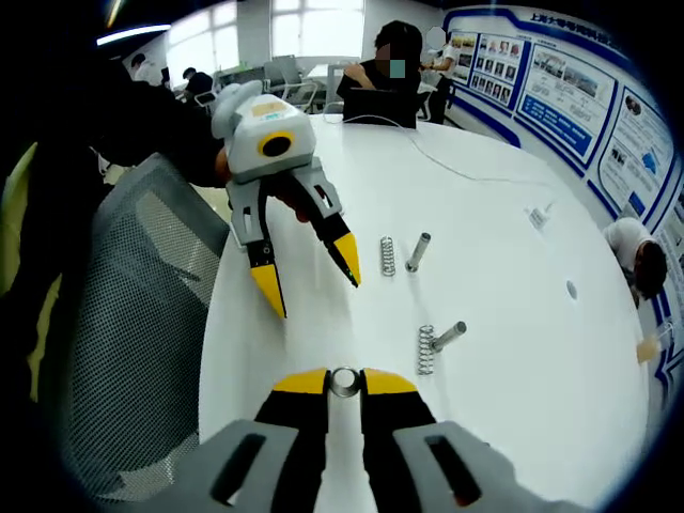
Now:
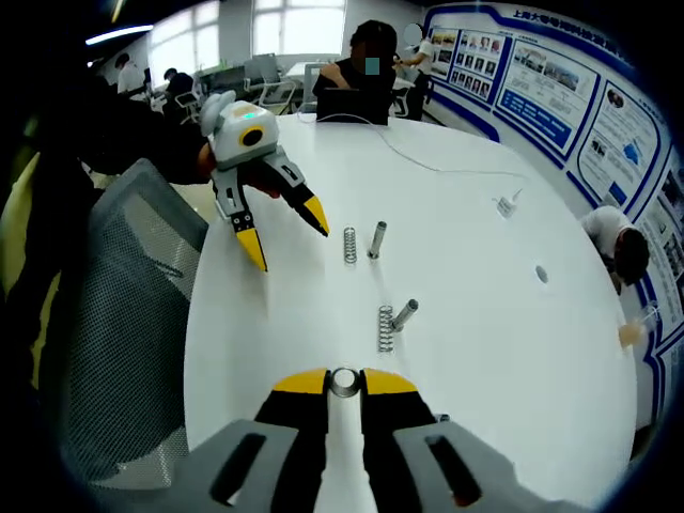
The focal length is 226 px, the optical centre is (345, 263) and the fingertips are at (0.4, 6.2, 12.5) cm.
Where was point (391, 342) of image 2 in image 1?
[431, 365]
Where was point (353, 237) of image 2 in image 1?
[390, 248]
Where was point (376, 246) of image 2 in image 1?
[417, 259]
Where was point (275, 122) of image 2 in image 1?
[310, 127]
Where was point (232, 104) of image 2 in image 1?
[253, 98]
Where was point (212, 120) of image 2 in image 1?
[225, 117]
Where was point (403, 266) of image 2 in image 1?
[442, 281]
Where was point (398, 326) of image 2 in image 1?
[438, 347]
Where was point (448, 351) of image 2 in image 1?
[486, 372]
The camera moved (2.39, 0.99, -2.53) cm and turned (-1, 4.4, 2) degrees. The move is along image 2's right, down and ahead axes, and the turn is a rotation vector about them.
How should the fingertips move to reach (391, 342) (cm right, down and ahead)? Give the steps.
Same point in image 1: (431, 365)
Lens distortion: too large to triangulate
Estimated depth ≈ 23.6 cm
Right of the camera ≈ 5.1 cm
Down from the camera ≈ 8.8 cm
Offset = (right, down, depth) − fingertips = (5.1, 8.8, 23.6) − (0.4, 6.2, 12.5) = (4.7, 2.6, 11.1) cm
If I closed now, would that point be between the fingertips? no
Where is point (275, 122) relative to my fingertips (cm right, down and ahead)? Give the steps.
Same point in image 1: (310, 127)
Lens distortion: too large to triangulate
Estimated depth ≈ 19.2 cm
Right of the camera ≈ -7.3 cm
Down from the camera ≈ -14.7 cm
Offset = (right, down, depth) − fingertips = (-7.3, -14.7, 19.2) − (0.4, 6.2, 12.5) = (-7.7, -20.9, 6.7) cm
If I closed now, would that point be between the fingertips? no
